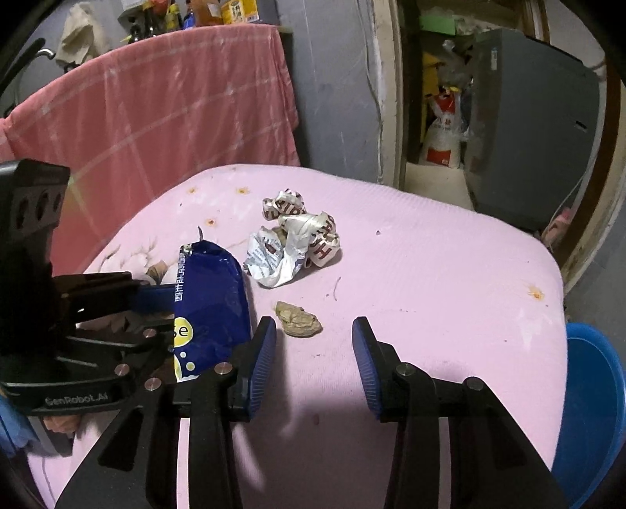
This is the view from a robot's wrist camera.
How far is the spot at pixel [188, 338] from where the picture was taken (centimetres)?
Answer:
9.5 centimeters
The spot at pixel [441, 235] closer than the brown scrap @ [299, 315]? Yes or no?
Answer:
no
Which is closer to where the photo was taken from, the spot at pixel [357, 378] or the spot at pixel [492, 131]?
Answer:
the spot at pixel [357, 378]
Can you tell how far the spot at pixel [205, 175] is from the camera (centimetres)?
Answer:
28.0 centimeters
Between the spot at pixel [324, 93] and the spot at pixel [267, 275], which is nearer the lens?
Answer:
the spot at pixel [267, 275]
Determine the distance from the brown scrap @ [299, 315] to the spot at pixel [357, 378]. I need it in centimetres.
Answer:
4.7 centimeters
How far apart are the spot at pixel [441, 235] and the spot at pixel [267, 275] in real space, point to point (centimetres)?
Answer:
13.1 centimeters
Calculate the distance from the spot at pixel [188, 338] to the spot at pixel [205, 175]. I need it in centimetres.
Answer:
25.0 centimeters
